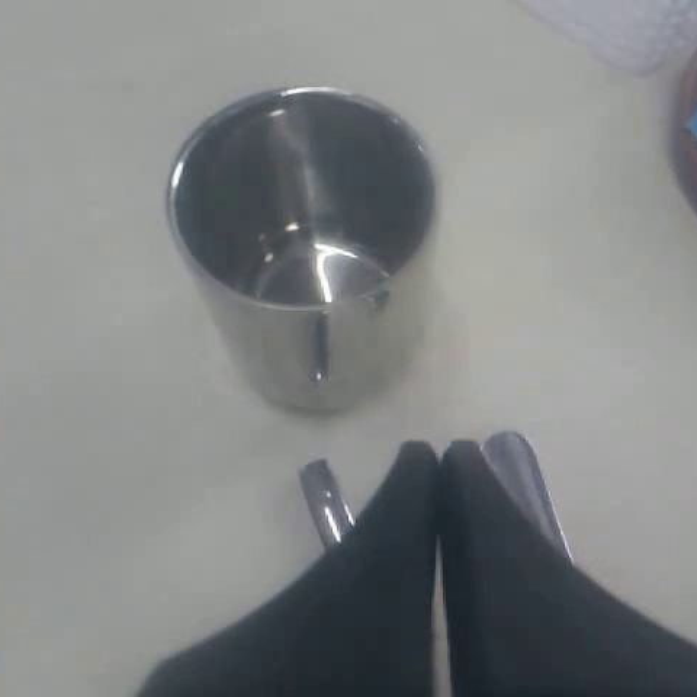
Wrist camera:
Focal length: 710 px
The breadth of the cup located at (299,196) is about 0.063 meters.
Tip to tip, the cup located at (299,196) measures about 0.093 meters.
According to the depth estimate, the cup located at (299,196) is 0.217 meters from the camera.
